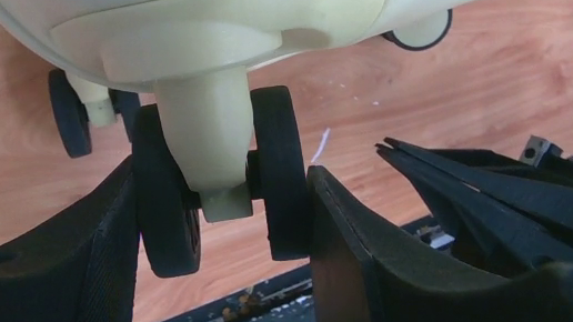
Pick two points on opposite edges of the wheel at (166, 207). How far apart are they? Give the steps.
Physical size ~ 4.6 cm
Opposite edges: (152, 106), (176, 275)
Apparent size = sqrt((176 - 152)**2 + (275 - 106)**2) = 171 px
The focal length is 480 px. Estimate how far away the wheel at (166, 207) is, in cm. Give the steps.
Distance from the camera = focal length * physical size / apparent size = 480 * 4.6 / 171 = 12.9 cm
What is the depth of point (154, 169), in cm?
12.3
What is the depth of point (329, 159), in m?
0.433
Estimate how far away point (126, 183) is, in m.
0.119
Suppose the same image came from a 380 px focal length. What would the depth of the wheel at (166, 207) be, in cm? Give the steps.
Distance from the camera = focal length * physical size / apparent size = 380 * 4.6 / 171 = 10.2 cm
